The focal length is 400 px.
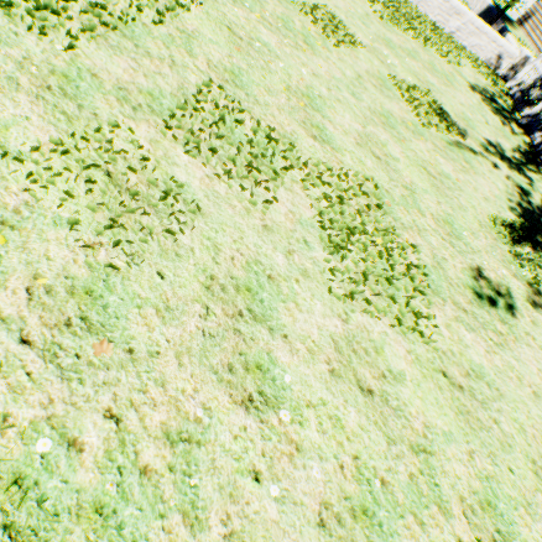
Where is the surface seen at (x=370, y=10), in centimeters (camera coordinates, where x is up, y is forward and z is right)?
(705, 1095, 263)

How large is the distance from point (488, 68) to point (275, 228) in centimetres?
1478

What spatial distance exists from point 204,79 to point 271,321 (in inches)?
130

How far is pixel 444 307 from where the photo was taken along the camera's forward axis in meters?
5.24

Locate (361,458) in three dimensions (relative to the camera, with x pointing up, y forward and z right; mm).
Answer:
(-1527, 3372, 720)

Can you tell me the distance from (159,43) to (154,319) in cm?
377

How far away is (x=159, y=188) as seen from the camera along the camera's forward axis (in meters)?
3.60

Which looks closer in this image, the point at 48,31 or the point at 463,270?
the point at 48,31

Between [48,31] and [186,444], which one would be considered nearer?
[186,444]

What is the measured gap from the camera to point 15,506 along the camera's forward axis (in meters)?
1.96

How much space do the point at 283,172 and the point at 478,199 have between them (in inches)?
186

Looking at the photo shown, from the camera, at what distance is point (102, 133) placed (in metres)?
3.52

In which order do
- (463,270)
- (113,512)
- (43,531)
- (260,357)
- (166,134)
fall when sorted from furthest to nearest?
(463,270) → (166,134) → (260,357) → (113,512) → (43,531)

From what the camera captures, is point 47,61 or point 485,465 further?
point 485,465

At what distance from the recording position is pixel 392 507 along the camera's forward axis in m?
3.30

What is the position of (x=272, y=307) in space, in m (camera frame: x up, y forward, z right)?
(-0.33, 3.66, 0.00)

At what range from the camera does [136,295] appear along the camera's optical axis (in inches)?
116

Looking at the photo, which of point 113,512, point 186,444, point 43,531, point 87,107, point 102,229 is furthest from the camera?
point 87,107

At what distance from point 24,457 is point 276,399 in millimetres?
1792

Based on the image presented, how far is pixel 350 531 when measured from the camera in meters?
2.99

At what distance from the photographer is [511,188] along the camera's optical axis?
9173 millimetres

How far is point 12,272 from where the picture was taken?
2.50 metres

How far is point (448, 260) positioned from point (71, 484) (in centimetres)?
541
